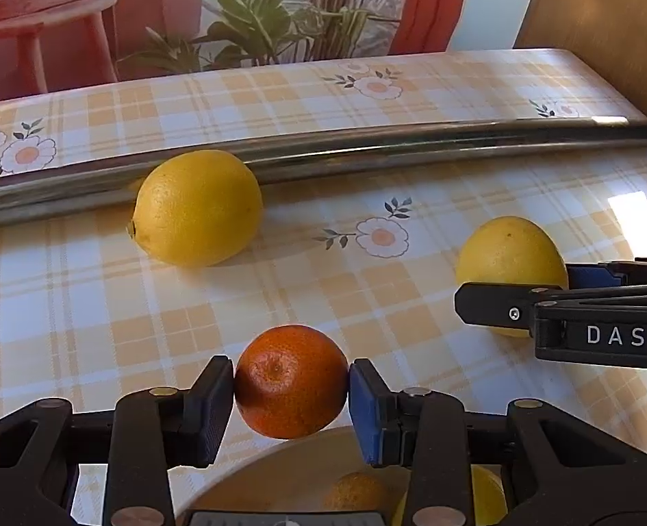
(1) Camera-to-point at (204, 19) range? In mm, please. A rough figure will do. Use a full sentence.
Solution: The range from the camera to the point at (204, 19) is 614 mm.
(2) Need depth of the plate at (257, 490) from the camera. In mm, please. A rough figure will do. Use a full sentence.
Solution: The estimated depth of the plate at (257, 490) from the camera is 168 mm.
(3) Need the closer of the point at (355, 70) and the point at (168, 118) to the camera. Use a full sentence.
Solution: Out of the point at (355, 70) and the point at (168, 118), closest to the camera is the point at (168, 118).
(4) distance the point at (204, 19) and the point at (322, 87)
In mm, please. A rough figure will do. Use a full sentence.
Solution: From the point at (204, 19) to the point at (322, 87) it is 333 mm.
(5) Could you estimate how far the point at (16, 209) is from the camera? In mm, please. A rough figure will do. Use a full sentence.
Solution: The estimated depth of the point at (16, 209) from the camera is 236 mm.
(6) what is distance between the plate at (257, 490) and the point at (324, 494)
In mm, please. A rough figure will do. Use a full sentence.
Solution: A string stretched from the plate at (257, 490) to the point at (324, 494) would measure 27 mm.
(7) The point at (322, 87) closer than the point at (352, 14)?
Solution: yes
(8) What's the 3D distance the point at (352, 14) to the point at (168, 118)? In mm, please. A rough figure will do. Use a full sentence.
Solution: The point at (168, 118) lies at a distance from the point at (352, 14) of about 433 mm.
